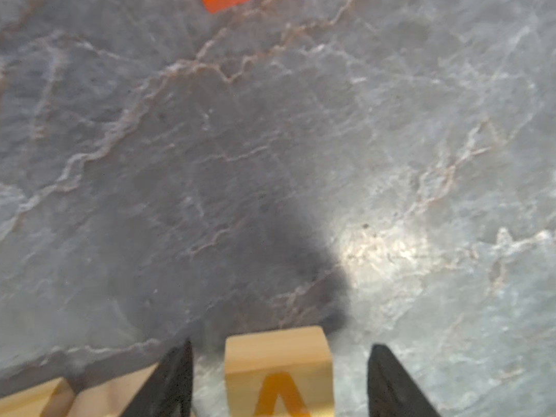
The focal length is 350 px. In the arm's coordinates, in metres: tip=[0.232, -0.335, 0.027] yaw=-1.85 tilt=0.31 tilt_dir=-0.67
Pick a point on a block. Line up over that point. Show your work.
Block: pixel (278, 365)
Where the gripper would land: (267, 367)
Gap right in the image ~ 0.003 m
Gap up in the image ~ 0.002 m
Image right, in the arm's axes = (cos(yaw), sin(yaw)) = (cos(-1.85), sin(-1.85)) = (-0.276, -0.961)
Image up, in the arm's axes = (-sin(yaw), cos(yaw)) = (0.961, -0.276)
Move = gap right * image right + gap up * image up = 0.003 * (-0.276, -0.961) + 0.002 * (0.961, -0.276) = (0.001, -0.003) m
Goal = tip + move = (0.232, -0.335) + (0.001, -0.003) = (0.233, -0.338) m
Distance to move = sqrt(0.001**2 + (-0.003)**2) = 0.003 m
Already lined up (within 0.02 m)? 0.003 < 0.02, so yes
